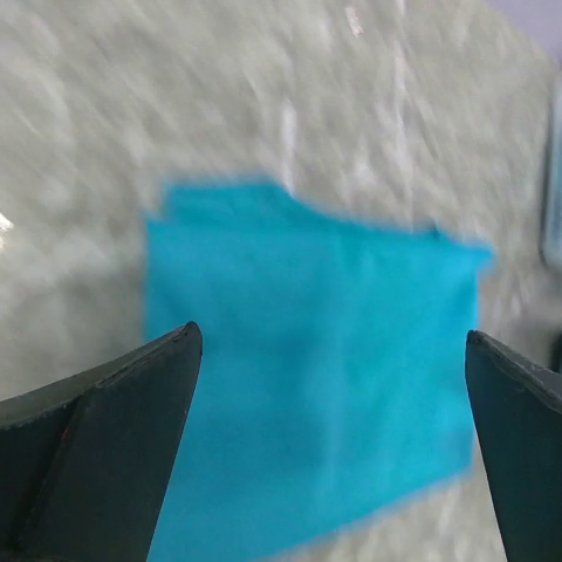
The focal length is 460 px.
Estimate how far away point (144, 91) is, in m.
0.238
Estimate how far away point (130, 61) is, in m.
0.234
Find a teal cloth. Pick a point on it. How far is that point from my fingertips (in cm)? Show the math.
Where the fingertips would meet: at (331, 338), depth: about 14.9 cm
Teal cloth: at (331, 412), depth: about 28.4 cm
Forward = object depth - fingertip depth = 28.4 - 14.9 = 13.5 cm
Right of the fingertips: about -0.5 cm
Down from the fingertips: about 6.2 cm
Straight-line distance = sqrt(forward^2 + right^2 + down^2) = sqrt(13.5^2 + (-0.5)^2 + 6.2^2) = 14.9 cm
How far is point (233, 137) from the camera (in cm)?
26.9
